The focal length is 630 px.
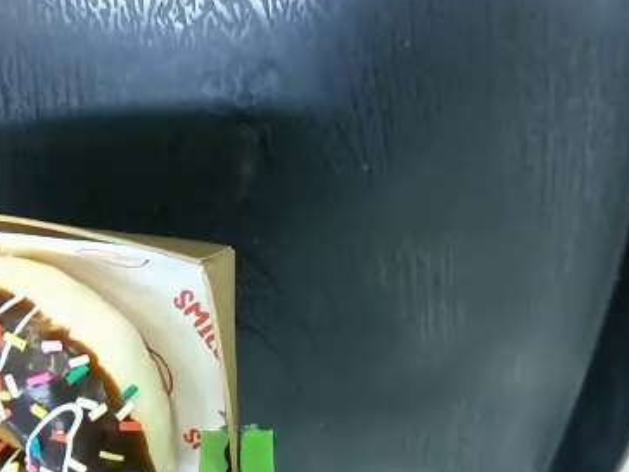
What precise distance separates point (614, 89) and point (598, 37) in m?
0.017

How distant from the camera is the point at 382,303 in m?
0.210

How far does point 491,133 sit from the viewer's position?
18.1cm

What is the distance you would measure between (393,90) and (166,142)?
0.069 metres

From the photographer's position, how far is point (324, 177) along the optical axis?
190 millimetres

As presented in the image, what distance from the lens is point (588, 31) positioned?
0.165 meters

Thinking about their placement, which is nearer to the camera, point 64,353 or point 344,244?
point 64,353

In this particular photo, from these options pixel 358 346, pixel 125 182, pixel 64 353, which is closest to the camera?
pixel 64 353

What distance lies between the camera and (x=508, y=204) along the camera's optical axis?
191 millimetres

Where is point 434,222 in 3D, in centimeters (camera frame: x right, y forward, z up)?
(3.8, 19.5, 0.5)

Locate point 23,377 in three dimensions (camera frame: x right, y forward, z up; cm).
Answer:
(-6.5, 12.8, -3.1)

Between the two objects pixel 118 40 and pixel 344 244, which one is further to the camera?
pixel 344 244

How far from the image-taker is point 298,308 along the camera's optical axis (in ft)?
0.698

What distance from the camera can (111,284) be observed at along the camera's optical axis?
0.447ft

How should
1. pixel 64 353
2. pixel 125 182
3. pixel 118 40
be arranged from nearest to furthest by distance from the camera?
pixel 64 353, pixel 118 40, pixel 125 182

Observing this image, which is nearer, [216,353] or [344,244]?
[216,353]

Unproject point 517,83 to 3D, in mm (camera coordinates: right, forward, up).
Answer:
(60, 174, 45)

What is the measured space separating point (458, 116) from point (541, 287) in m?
0.067

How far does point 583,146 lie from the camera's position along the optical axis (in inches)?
7.12

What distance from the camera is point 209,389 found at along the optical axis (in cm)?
14.6

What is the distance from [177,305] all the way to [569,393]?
0.538 feet

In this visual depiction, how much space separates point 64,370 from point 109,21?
10.2 centimetres

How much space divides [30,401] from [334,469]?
6.09 inches
